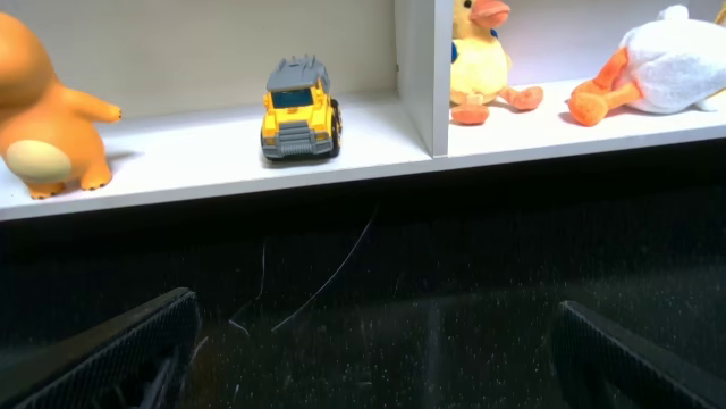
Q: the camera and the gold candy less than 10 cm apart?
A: I don't see a gold candy.
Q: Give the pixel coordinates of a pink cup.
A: There isn't a pink cup in this view.
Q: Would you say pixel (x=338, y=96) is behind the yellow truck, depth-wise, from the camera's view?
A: yes
